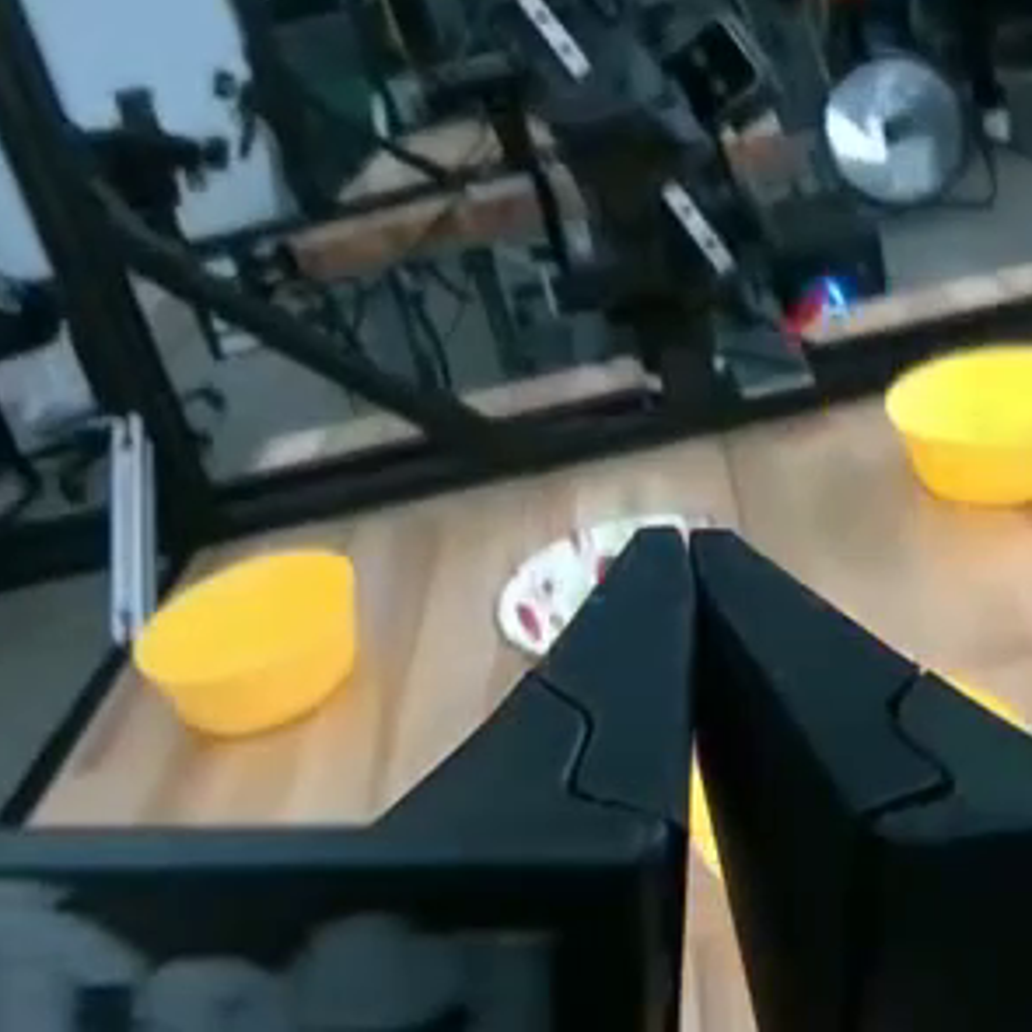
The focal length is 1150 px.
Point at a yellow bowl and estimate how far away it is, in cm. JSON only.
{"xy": [243, 617], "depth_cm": 63.0}
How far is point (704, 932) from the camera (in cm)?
40.1
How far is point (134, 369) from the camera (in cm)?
75.8
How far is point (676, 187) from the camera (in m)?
0.573
